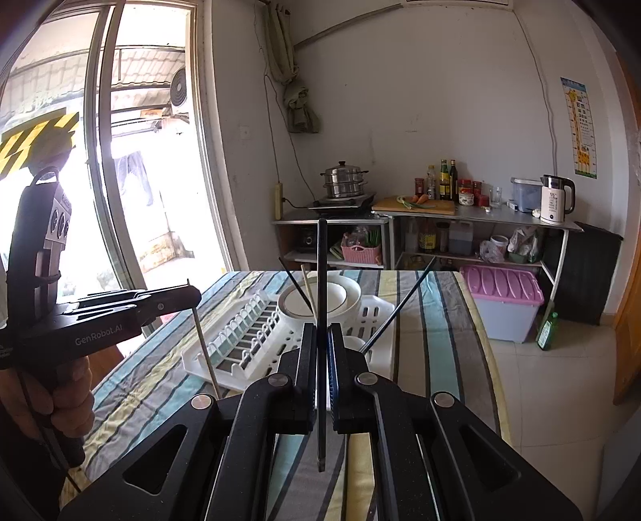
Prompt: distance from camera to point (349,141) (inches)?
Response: roughly 61.3 in

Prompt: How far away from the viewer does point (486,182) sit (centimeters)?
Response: roughly 121.8 cm

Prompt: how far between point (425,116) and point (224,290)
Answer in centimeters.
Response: roughly 151.7 cm

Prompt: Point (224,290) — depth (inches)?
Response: roughly 27.7 in

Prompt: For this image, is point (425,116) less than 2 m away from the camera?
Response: yep

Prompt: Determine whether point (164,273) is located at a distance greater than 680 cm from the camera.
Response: nope

